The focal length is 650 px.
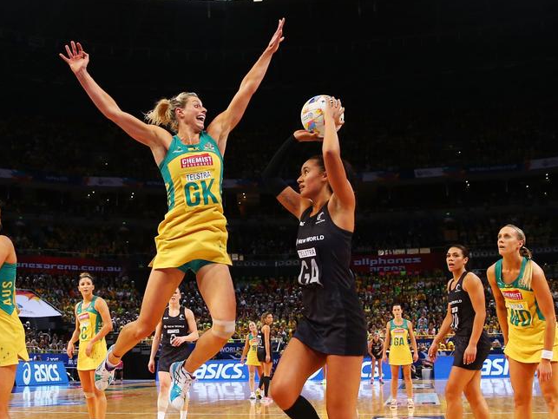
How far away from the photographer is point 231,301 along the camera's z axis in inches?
208

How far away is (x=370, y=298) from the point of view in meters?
35.7

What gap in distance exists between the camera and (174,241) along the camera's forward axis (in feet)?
17.5

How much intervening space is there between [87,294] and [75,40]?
31303 mm

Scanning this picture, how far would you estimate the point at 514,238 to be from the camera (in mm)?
6444

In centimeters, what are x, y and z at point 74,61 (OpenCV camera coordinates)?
(-182, -132, 583)

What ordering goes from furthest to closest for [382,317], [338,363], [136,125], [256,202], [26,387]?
[256,202] → [382,317] → [26,387] → [136,125] → [338,363]

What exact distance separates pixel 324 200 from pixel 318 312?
0.86m

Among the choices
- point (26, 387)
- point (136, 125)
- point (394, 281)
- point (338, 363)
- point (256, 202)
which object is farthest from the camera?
point (256, 202)

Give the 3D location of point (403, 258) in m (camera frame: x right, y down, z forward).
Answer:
(7.76, 3.02, 40.65)

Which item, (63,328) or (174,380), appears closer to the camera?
(174,380)

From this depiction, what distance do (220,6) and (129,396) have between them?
23419 millimetres

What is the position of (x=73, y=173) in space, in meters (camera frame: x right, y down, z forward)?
(-12.78, -2.27, 40.69)

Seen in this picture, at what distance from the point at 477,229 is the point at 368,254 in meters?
7.02

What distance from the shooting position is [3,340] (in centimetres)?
514

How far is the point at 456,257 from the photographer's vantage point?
7733mm

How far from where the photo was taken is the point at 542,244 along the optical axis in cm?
3805

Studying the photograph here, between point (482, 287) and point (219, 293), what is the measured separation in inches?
146

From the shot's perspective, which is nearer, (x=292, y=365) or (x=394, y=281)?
(x=292, y=365)

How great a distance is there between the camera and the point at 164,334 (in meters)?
10.5

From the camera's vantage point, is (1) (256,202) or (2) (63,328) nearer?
(2) (63,328)

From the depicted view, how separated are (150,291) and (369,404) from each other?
32.7ft

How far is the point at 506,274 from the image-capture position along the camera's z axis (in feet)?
21.6
